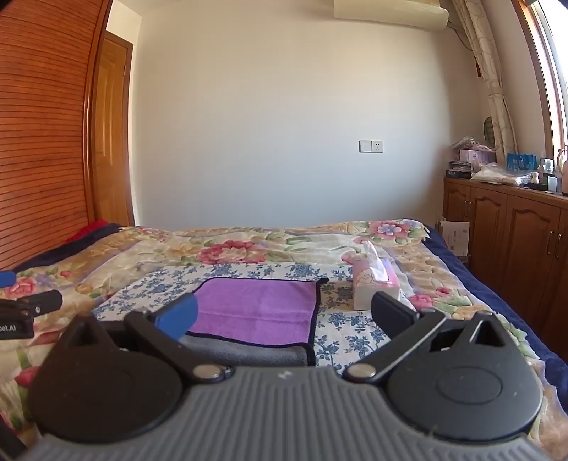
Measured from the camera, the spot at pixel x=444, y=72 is 148 centimetres away.
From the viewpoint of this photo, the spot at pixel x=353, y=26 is 149 centimetres away.
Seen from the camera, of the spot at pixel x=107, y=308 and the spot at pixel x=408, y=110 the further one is the spot at pixel x=408, y=110.
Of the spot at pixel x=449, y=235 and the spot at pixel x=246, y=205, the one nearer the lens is the spot at pixel x=449, y=235.
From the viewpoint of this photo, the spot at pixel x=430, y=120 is 161 centimetres away.
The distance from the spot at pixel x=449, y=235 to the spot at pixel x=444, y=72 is 127 centimetres.
